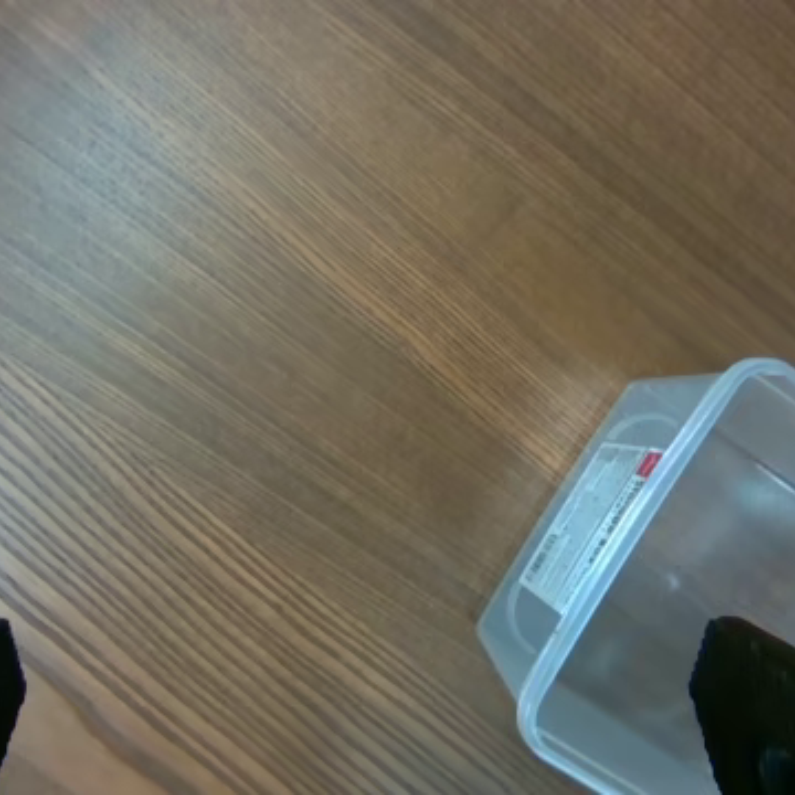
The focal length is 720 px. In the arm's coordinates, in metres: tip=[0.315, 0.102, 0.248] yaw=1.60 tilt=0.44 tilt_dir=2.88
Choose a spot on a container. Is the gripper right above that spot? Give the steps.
Container: at (747, 509)
Going straight down, the gripper lands at: (291, 449)
Gap right in the picture: about 0.250 m
Gap up in the picture: about -0.034 m
Picture right, in the arm's axes = (cos(yaw), sin(yaw)) = (cos(1.60), sin(1.60)) = (-0.029, 1.000)
Picture up, in the arm's axes = (-sin(yaw), cos(yaw)) = (-1.000, -0.029)
Move = gap right * picture right + gap up * picture up = 0.250 * (-0.029, 1.000) + (-0.034) * (-1.000, -0.029) = (0.027, 0.251) m
Target = tip + move = (0.315, 0.102) + (0.027, 0.251) = (0.342, 0.353) m
Length of the move = sqrt(0.027^2 + 0.251^2) = 0.252 m
Lined up (within 0.02 m)? 0.252 >= 0.02, so no
